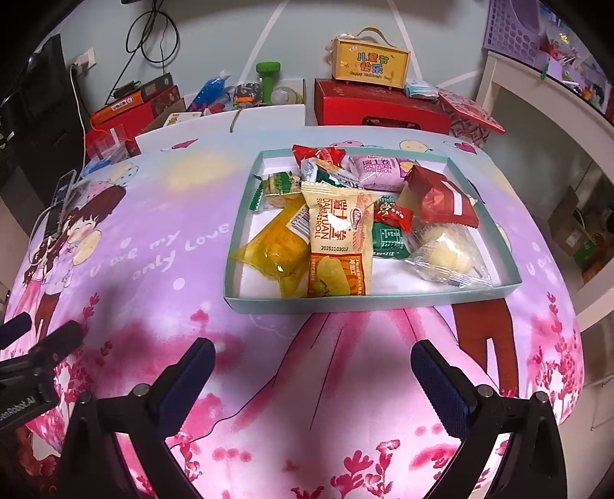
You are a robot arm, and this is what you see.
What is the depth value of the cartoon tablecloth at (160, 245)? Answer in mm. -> 239 mm
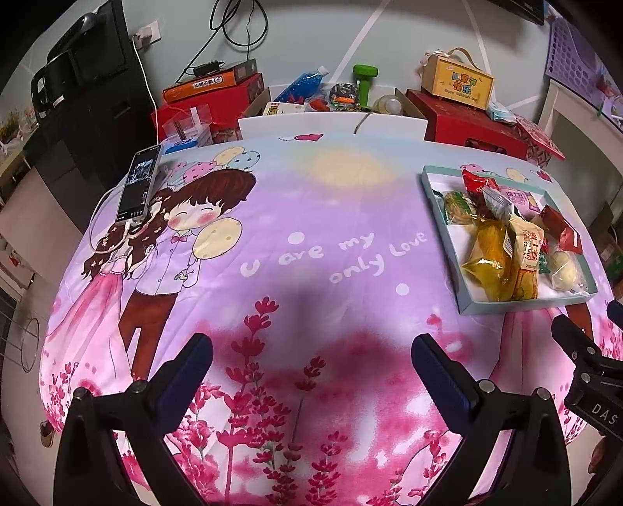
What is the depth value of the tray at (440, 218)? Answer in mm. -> 257 mm
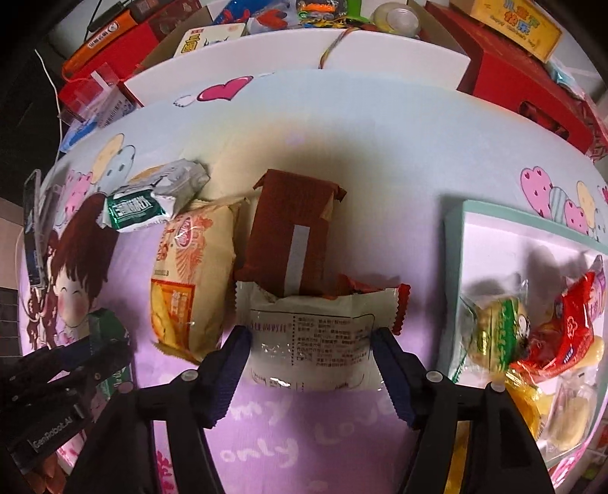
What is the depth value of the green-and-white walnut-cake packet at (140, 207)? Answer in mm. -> 107 mm
